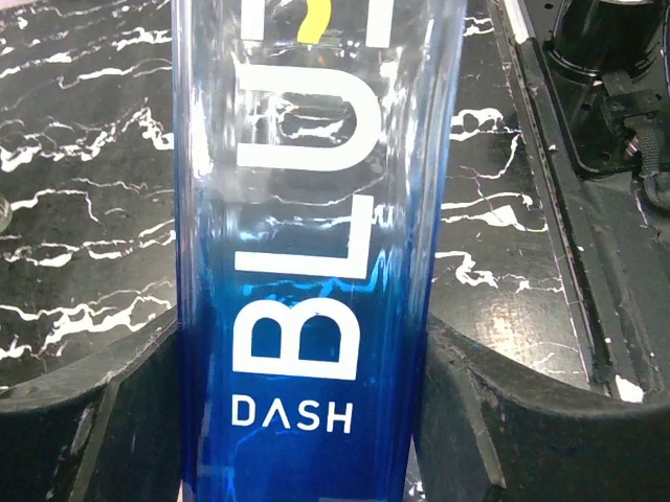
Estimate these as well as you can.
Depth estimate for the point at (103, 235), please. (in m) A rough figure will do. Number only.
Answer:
0.33
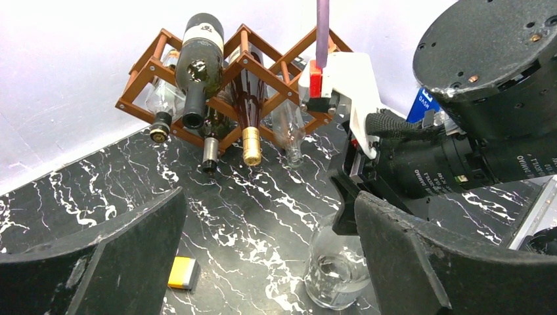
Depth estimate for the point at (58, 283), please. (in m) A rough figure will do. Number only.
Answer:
0.06
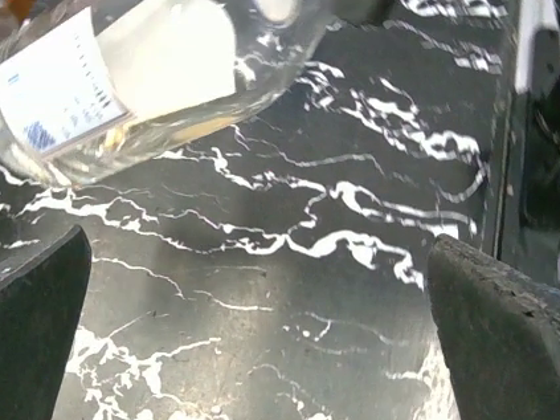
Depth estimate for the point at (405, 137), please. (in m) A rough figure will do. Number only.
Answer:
0.45
